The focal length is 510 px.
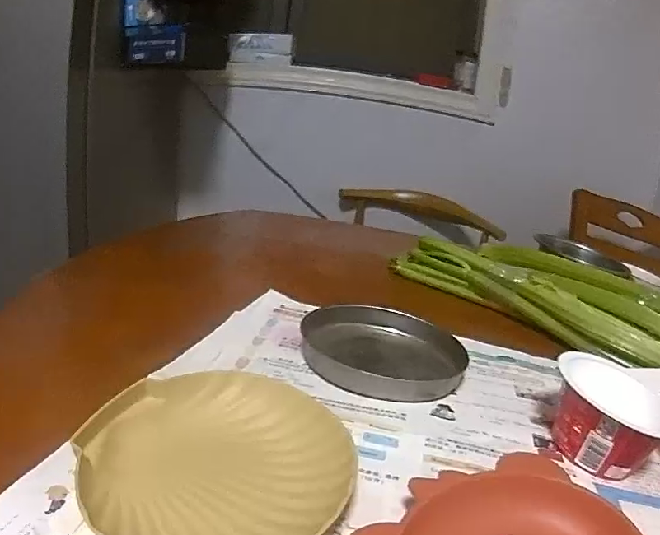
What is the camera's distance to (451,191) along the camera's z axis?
4.683 feet

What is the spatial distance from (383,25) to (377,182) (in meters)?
0.472

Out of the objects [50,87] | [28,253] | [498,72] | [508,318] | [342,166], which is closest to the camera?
[508,318]

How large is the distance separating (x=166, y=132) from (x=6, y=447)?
4.359ft

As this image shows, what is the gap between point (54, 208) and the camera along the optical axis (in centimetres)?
101.7

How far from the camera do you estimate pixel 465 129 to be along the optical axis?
135.6 cm

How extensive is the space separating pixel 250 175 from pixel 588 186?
100.9 cm

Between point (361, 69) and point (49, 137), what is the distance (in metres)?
0.851

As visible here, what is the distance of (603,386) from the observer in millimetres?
386

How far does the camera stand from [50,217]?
1.028 m

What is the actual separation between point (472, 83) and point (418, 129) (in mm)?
208

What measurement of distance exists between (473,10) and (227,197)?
0.966 m

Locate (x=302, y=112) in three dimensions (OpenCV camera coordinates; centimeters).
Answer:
(-7.2, -46.8, 147.0)

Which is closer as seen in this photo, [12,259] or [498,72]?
[12,259]

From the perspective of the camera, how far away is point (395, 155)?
143.8 centimetres

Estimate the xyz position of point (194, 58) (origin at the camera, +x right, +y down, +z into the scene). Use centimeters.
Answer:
(-34.5, -58.8, 126.9)

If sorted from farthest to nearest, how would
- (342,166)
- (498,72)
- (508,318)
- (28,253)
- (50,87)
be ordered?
(342,166)
(498,72)
(28,253)
(50,87)
(508,318)

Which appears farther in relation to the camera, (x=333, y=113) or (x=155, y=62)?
(x=333, y=113)

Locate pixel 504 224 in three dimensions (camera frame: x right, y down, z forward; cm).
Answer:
(49.9, -14.3, 141.0)

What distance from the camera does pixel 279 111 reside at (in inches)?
58.58

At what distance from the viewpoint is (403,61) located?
1.354 meters

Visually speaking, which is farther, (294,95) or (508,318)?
(294,95)

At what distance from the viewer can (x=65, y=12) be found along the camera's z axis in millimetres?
861
